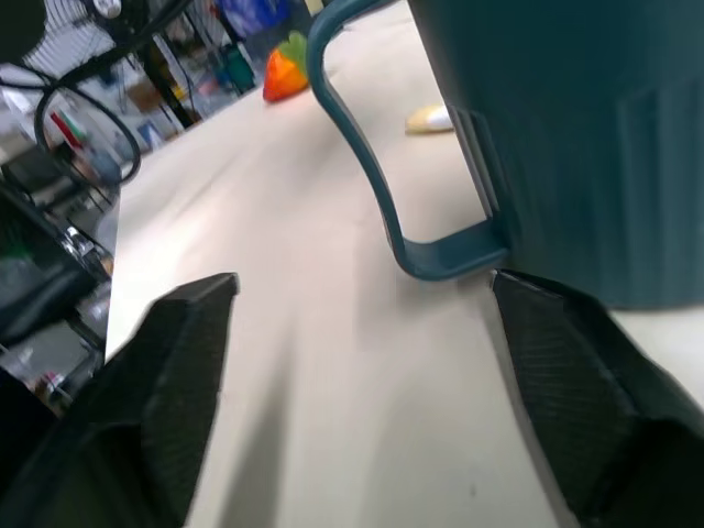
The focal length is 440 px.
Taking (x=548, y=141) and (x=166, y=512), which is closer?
(x=166, y=512)

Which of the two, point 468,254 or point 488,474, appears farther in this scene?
point 468,254

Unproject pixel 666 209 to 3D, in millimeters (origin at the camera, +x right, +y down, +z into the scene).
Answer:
(63, -10, 84)

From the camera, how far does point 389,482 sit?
94 millimetres

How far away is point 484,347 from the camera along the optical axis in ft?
0.363

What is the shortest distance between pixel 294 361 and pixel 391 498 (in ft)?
0.191

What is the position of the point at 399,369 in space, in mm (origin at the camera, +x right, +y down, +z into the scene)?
(15, 29, 118)

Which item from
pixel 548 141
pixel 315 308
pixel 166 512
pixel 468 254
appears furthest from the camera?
pixel 315 308

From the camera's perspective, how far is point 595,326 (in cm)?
6.8

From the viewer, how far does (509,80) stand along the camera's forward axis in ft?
0.265

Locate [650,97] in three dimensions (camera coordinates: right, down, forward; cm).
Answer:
(5.1, -2.8, 7.2)

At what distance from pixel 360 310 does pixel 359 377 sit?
0.092 feet

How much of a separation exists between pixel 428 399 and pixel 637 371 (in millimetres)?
53

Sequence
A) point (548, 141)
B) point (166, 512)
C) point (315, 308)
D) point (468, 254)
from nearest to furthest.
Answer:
point (166, 512), point (548, 141), point (468, 254), point (315, 308)

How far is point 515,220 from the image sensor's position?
0.105 meters

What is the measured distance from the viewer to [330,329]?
14.4 centimetres

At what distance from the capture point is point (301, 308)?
160mm

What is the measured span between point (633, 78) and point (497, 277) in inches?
1.85

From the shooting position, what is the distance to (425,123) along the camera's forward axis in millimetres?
224

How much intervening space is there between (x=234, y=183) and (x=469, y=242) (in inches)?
9.42

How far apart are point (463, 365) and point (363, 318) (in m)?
0.041

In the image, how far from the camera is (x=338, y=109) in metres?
0.101
